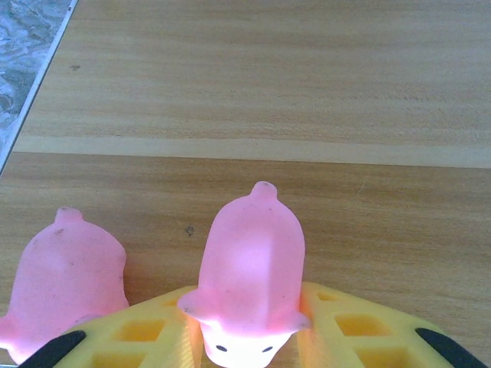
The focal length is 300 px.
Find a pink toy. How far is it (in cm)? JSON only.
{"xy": [244, 303], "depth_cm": 7.3}
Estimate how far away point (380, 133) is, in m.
0.125
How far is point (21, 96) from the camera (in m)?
0.352
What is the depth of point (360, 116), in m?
0.129
